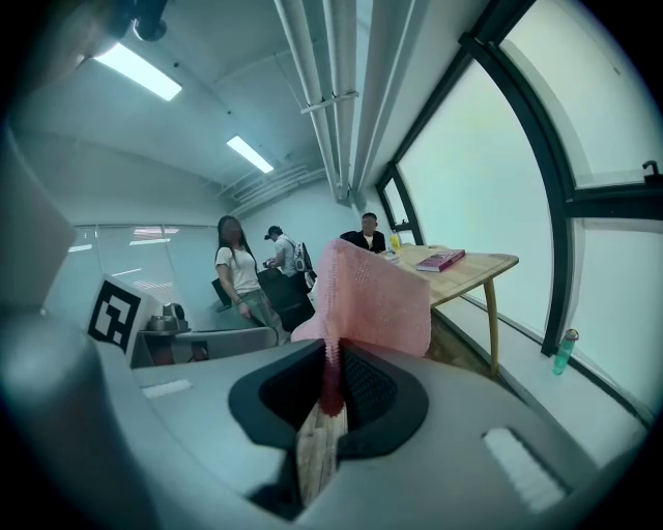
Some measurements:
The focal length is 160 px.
Is the spot at pixel (371, 135) further back in the scene than the spot at pixel (261, 179)? -> No.
how far away is the spot at pixel (408, 362) from the camera in this shot
(Unit: centimeters) -> The depth is 7 cm.
How far does the spot at pixel (350, 248) lie from the point of view of this shot? (Unit: centimeters) -> I'd say 12 cm.
which one closer to camera, the spot at pixel (342, 289) or the spot at pixel (403, 158)? -> The spot at pixel (342, 289) is closer.
Please tell me the depth of the spot at pixel (459, 211) as seen from the camera. (Unit: centimeters) -> Its depth is about 107 cm.
